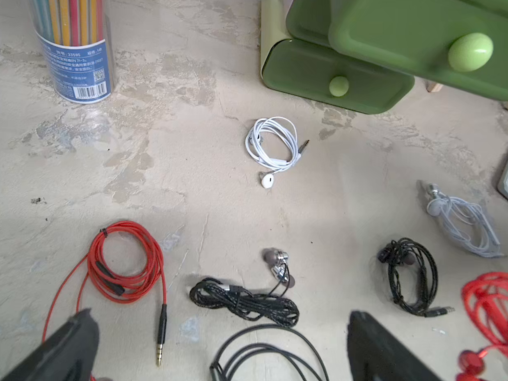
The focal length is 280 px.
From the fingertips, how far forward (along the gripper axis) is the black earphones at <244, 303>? Around 96 mm forward.
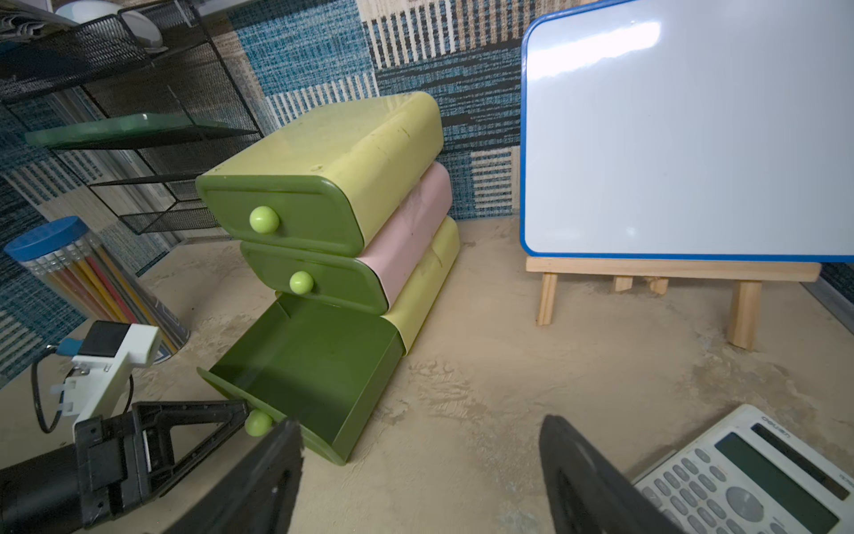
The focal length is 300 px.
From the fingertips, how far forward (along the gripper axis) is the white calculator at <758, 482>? Around 67 mm forward.
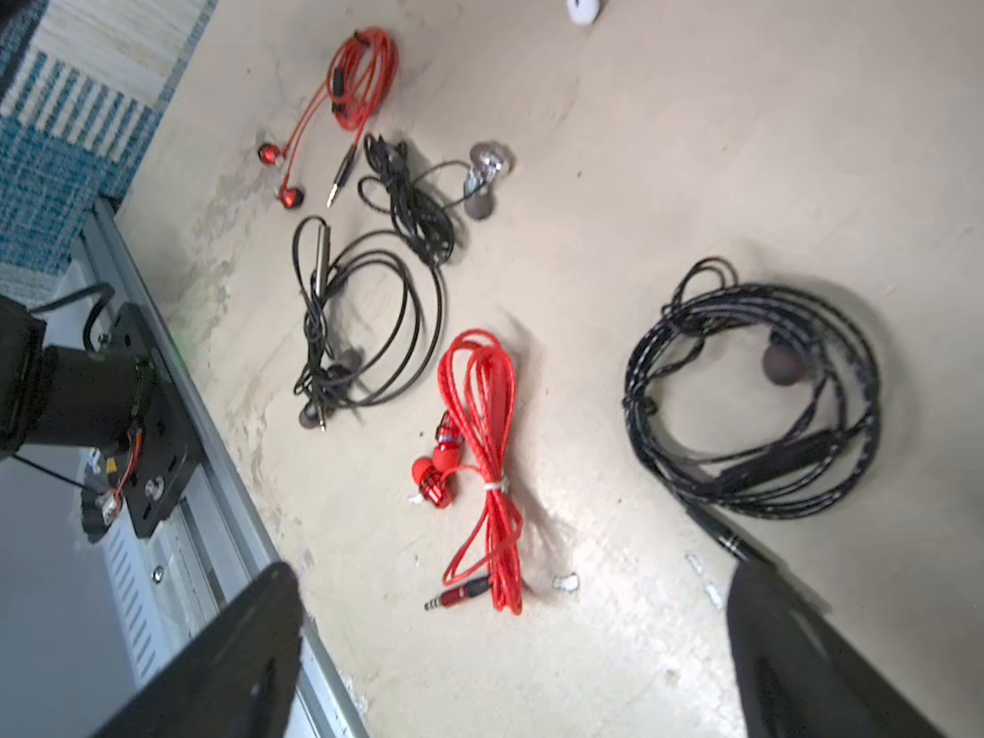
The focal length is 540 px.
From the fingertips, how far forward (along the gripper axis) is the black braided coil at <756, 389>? Around 83 mm forward.
